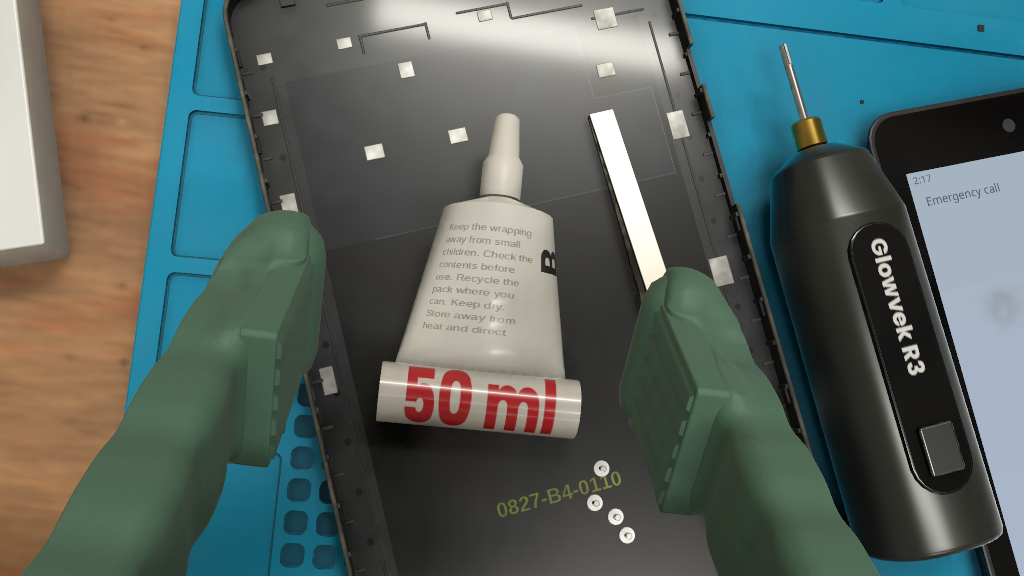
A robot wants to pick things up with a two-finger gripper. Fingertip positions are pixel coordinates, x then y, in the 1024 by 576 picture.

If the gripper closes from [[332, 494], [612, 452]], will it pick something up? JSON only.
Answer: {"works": false, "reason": "slips"}

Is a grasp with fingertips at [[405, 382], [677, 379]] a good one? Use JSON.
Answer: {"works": false, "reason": "finger_hits_object"}

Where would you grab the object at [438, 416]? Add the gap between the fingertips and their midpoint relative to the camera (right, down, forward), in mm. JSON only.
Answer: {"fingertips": [[466, 487], [500, 169]], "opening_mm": 83, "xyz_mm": [-7, 9, 233]}

